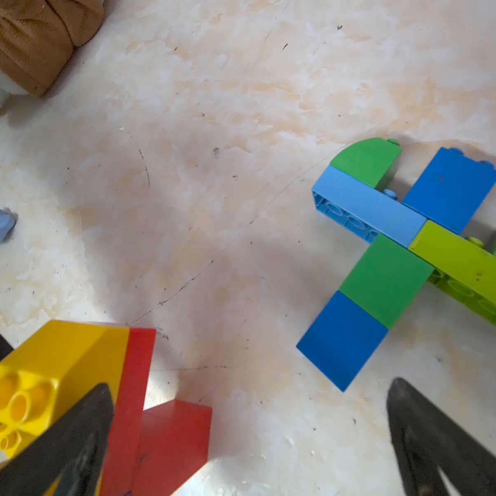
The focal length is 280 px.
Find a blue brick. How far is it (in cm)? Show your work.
Pixel: (454, 184)
Opposite edges: (430, 219), (471, 159)
Size in pixels = √((471 − 430)² + (219 − 159)²) = 73 px
Real size ≈ 3.8 cm
Depth = focal length × real size / size in pixels = 280 × 3.8 / 73 = 14.6 cm
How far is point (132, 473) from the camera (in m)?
0.13
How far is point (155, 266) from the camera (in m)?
0.24
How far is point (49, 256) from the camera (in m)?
0.29
